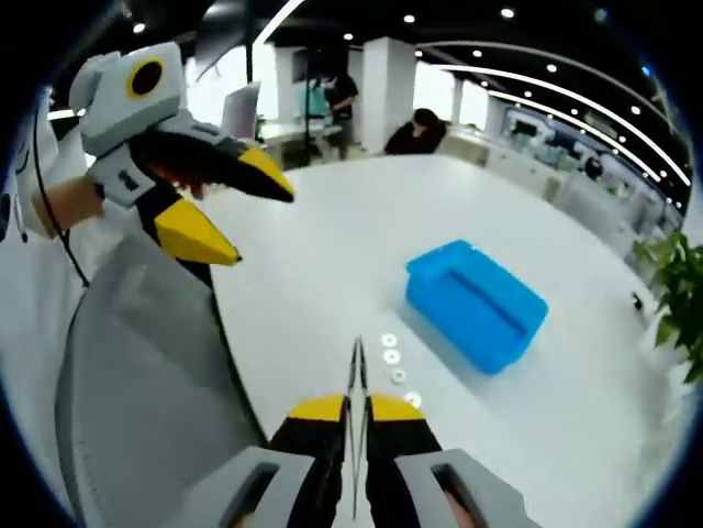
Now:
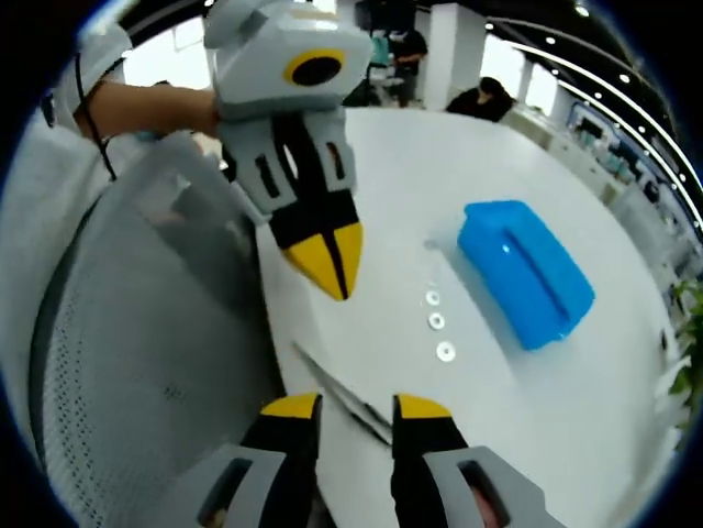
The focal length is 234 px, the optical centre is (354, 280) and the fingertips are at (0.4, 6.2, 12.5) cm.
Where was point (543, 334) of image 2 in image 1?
[503, 357]
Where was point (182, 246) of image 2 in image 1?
[157, 335]
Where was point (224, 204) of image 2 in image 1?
[185, 286]
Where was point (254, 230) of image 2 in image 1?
[215, 309]
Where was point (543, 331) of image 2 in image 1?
[502, 354]
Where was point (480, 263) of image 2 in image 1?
[429, 312]
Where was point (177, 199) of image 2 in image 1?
[142, 283]
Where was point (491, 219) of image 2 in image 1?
[434, 267]
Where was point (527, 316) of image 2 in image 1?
[482, 349]
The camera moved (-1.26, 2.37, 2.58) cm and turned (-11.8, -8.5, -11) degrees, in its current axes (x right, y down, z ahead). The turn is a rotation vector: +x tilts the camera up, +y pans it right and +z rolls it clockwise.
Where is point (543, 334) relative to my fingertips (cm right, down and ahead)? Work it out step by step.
Same point in image 1: (503, 357)
Lens distortion: too large to triangulate
Depth by eye ≈ 15.8 cm
Right of the camera ≈ 17.2 cm
Down from the camera ≈ 4.9 cm
From the fingertips = (right, down, depth) − fingertips = (17.2, 4.9, 15.8) − (0.4, 6.2, 12.5) = (16.8, -1.3, 3.3) cm
Would closing now pinch that exact spot? no
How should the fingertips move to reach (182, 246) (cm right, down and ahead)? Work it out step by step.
Same point in image 1: (157, 335)
Lens distortion: too large to triangulate
Depth by eye ≈ 17.8 cm
Right of the camera ≈ -16.4 cm
Down from the camera ≈ -3.3 cm
From the fingertips = (right, down, depth) − fingertips = (-16.4, -3.3, 17.8) − (0.4, 6.2, 12.5) = (-16.8, -9.5, 5.3) cm
Would closing now pinch that exact spot? no
